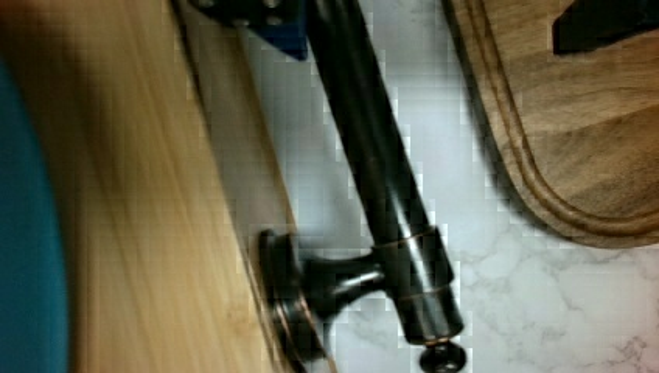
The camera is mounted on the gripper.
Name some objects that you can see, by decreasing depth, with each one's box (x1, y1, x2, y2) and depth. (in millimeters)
- wooden cutting board: [445, 0, 659, 247], 235 mm
- wooden cutting board: [0, 0, 292, 373], 125 mm
- blue plate: [0, 61, 68, 373], 104 mm

